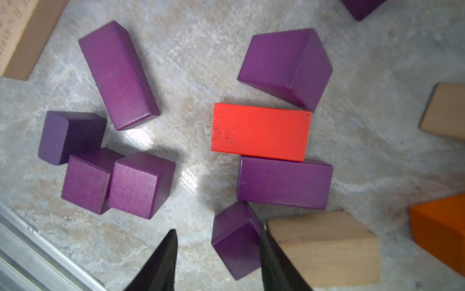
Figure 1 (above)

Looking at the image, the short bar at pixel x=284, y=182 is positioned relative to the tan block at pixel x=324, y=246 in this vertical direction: up.
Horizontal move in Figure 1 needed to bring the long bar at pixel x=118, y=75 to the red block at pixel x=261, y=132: right.
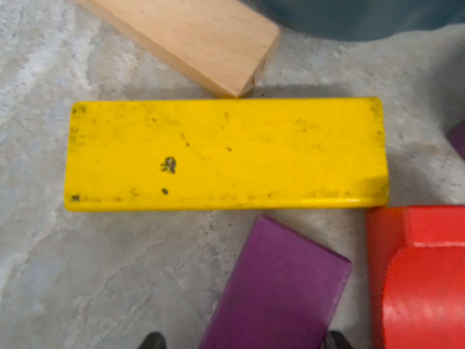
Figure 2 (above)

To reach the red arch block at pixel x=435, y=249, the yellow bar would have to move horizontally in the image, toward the right.
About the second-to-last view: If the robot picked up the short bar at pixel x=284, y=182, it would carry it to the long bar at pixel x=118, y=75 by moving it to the left in the frame.
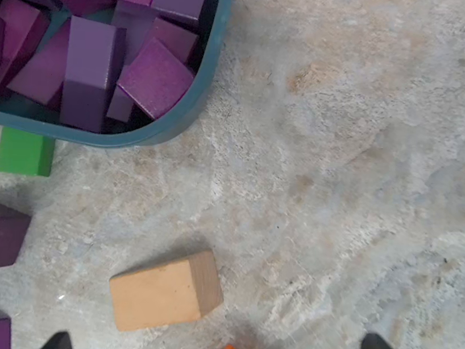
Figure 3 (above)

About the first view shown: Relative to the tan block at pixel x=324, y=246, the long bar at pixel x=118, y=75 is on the left in the image.
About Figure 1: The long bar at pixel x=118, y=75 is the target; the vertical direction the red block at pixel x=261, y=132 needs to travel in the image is up.
